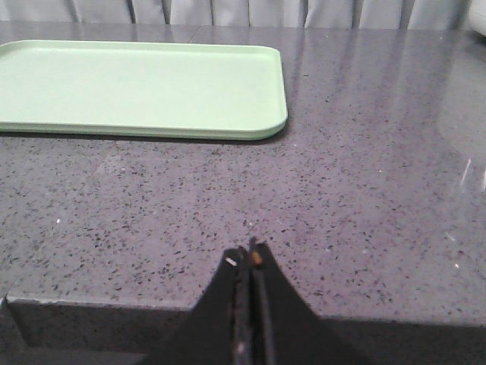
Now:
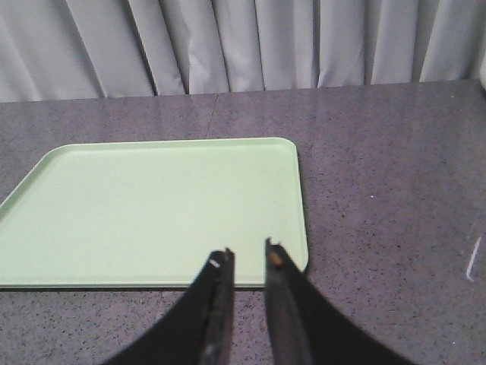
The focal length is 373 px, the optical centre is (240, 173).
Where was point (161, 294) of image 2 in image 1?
[114, 142]
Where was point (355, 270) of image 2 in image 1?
[338, 135]
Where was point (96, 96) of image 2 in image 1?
[70, 19]
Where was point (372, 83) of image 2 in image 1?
[360, 27]
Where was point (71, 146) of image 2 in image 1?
[32, 41]
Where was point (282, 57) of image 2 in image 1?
out of view
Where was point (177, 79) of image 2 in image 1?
[158, 6]
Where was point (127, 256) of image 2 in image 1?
[80, 113]
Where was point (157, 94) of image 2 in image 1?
[135, 22]
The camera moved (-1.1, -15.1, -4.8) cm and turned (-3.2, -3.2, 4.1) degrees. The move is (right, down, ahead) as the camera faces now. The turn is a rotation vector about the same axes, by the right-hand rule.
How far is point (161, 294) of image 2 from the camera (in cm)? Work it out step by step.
Match in image 1: (114, 142)
Lens distortion: small
Corrected for the turn = (114, 142) rotated by (3.2, 3.2, -4.1) degrees = (134, 130)
Shift in y = 130 - 294 = -164 px
Pixels from centre = 130 - 173 = -43 px
Depth = (focal length * move down - pixels from centre * move ahead) / shift = (373 * (-15.1) - (-43) * (-4.8)) / (-164) = (-5632.3 - 206.4) / (-164) = -5838.7 / (-164) = 35.6 cm
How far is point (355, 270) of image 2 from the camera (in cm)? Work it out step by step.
Match in image 1: (338, 135)
Lens distortion: small
Corrected for the turn = (338, 135) rotated by (3.2, 3.2, -4.1) degrees = (358, 105)
Shift in y = 105 - 270 = -165 px
Pixels from centre = 105 - 173 = -68 px
Depth = (focal length * move down - pixels from centre * move ahead) / shift = (373 * (-15.1) - (-68) * (-4.8)) / (-165) = (-5632.3 - 326.4) / (-165) = -5958.7 / (-165) = 36.1 cm
